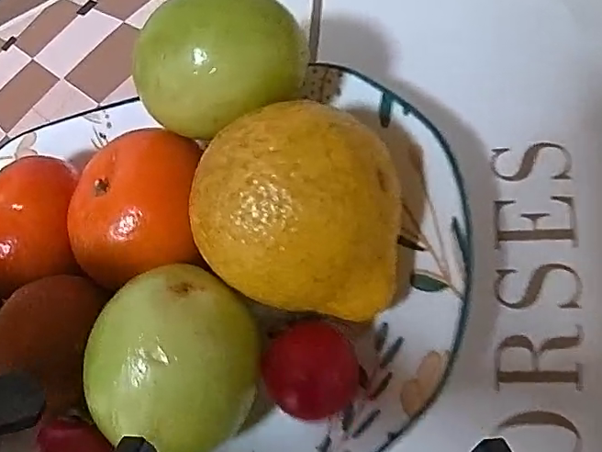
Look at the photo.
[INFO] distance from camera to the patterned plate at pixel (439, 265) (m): 0.16
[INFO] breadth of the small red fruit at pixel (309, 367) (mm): 28
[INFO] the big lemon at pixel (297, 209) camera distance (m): 0.14
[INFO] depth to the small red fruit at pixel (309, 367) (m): 0.16
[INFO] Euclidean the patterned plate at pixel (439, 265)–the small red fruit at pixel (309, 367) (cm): 5
